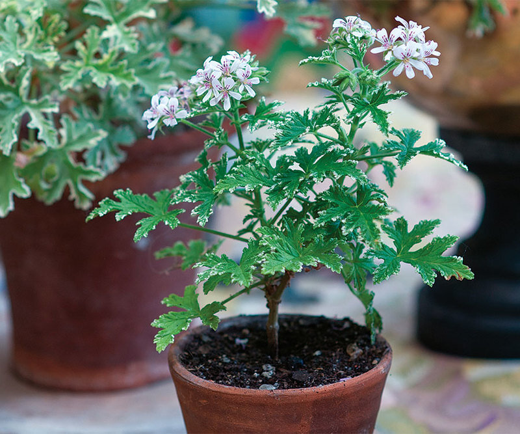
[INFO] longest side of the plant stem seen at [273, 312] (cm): 5.5
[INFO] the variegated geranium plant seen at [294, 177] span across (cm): 22.4
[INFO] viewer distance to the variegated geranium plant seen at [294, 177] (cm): 57.6
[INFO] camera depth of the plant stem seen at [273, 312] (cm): 65.2
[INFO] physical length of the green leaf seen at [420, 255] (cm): 5.9
